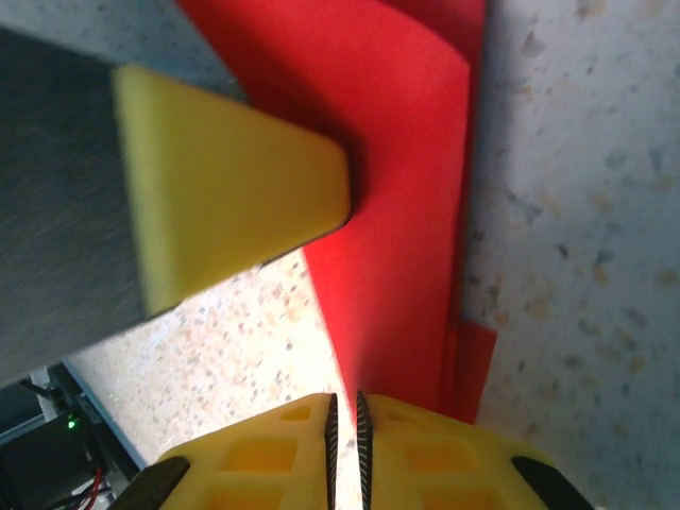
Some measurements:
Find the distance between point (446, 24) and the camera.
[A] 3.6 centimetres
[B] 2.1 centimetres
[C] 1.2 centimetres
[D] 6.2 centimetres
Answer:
D
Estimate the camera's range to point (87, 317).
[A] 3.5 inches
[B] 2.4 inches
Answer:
B
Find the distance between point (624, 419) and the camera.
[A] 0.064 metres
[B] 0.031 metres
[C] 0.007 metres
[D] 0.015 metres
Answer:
A
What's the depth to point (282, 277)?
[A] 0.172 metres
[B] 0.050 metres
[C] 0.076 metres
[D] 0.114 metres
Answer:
D
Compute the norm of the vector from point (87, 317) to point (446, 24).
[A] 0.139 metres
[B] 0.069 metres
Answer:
B
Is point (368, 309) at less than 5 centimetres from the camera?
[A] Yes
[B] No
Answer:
B
